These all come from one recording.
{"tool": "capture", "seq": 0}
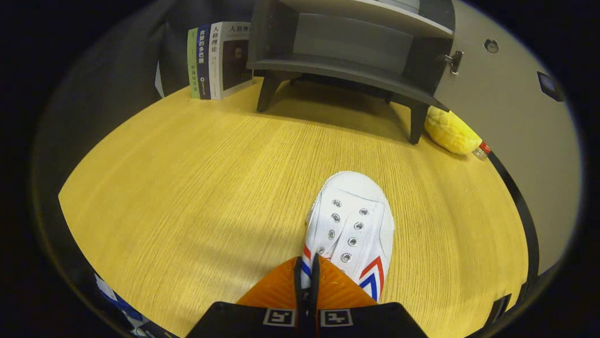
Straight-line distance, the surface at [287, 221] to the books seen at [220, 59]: 42.2 cm.
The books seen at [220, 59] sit 33.5 cm from the camera.
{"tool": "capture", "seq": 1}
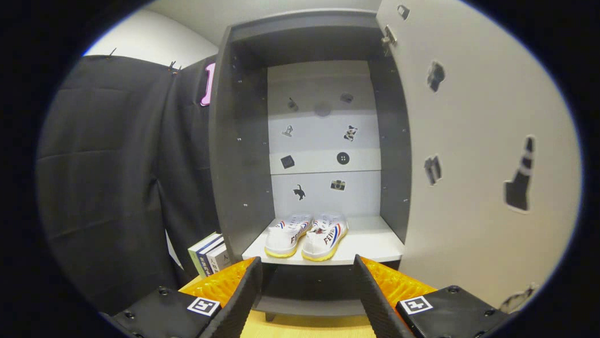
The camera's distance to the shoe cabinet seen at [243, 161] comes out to 41.3 cm.
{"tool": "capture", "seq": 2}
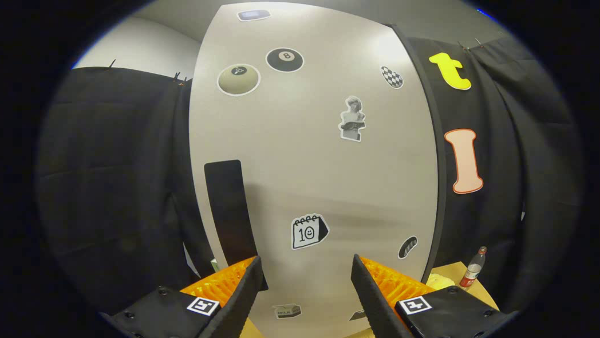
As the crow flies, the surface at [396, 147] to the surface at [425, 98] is 15.2 cm.
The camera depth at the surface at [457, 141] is 58.8 cm.
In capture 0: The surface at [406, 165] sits 28.5 cm from the camera.
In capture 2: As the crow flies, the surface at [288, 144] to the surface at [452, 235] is 89.2 cm.
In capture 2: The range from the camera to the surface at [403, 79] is 24.6 cm.
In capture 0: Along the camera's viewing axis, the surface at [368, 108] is 43.6 cm out.
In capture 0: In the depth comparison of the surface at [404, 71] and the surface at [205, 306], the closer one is the surface at [205, 306].
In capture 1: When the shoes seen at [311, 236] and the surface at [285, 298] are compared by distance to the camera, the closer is the shoes seen at [311, 236].
